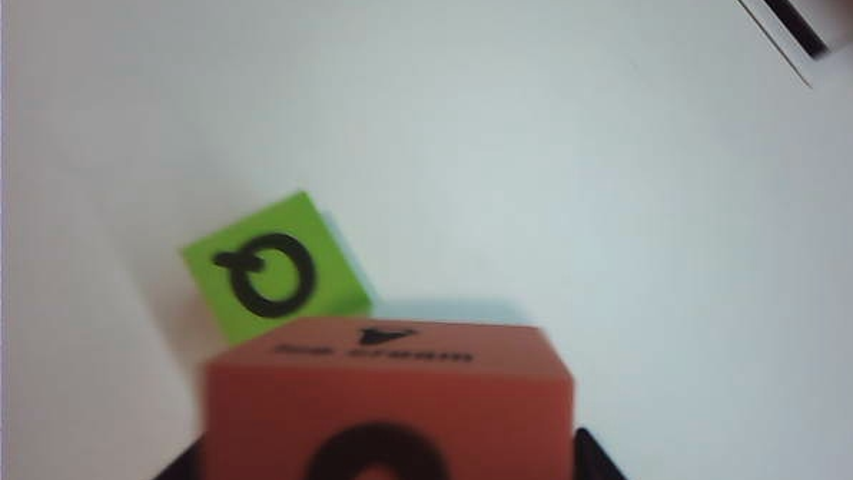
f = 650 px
Distance the end effector must still advance to come level with the green block near 275,267?
Answer:
about 12.4cm
In which direction and by how much should the end effector translate sideways to align with the green block near 275,267?
Answer:
6.2cm to the left
Report the depth value at the orange block near 361,432.
Answer:
about 8.7cm
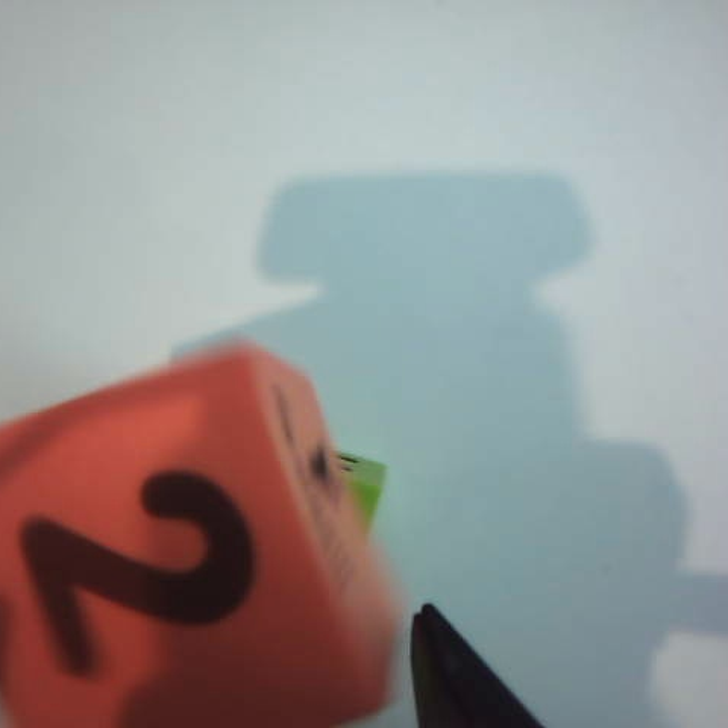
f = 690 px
Distance the end effector must still advance to come level with the green block near 366,473?
Answer:
about 7.7cm
In which direction and by how much should the end effector translate sideways to align with the green block near 366,473?
Answer:
3.4cm to the right
Report the depth value at the orange block near 163,561.
Answer:
about 9.0cm
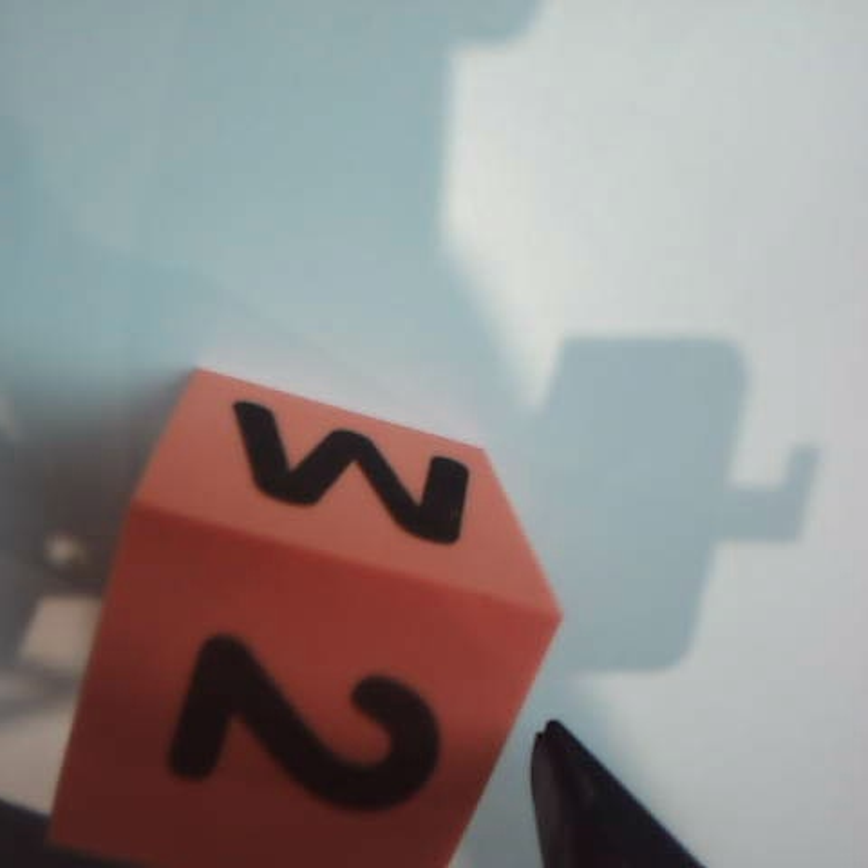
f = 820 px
Distance the end effector must still advance to come level with the orange block near 330,622?
Answer:
about 0.9cm
In which direction and by how much should the end effector translate sideways to align with the orange block near 330,622?
Answer:
1.1cm to the right
